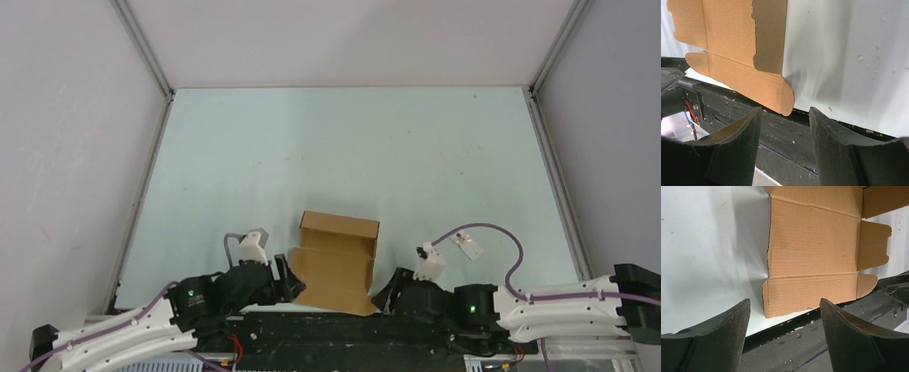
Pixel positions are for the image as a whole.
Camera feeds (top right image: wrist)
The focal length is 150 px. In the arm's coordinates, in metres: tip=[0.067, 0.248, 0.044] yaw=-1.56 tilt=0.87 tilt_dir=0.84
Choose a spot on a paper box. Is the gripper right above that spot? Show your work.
Paper box: at (757, 83)
Spot straight below the gripper: (802, 102)
Offset right in the image ≈ -0.072 m
Offset up in the image ≈ 0.010 m
Image right, in the arm's axes = (cos(yaw), sin(yaw)) = (cos(-1.56), sin(-1.56)) = (0.011, -1.000)
Image up, in the arm's axes = (-sin(yaw), cos(yaw)) = (1.000, 0.011)
Move = offset right · image right + offset up · image up = -0.072 · (0.011, -1.000) + 0.010 · (1.000, 0.011) = (0.009, 0.072) m
Target = tip + move = (0.067, 0.248) + (0.009, 0.072) = (0.076, 0.320) m
Distance to move = √(0.009² + 0.072²) = 0.073 m
Lined up (within 0.02 m)? 0.073 ≥ 0.02, so no
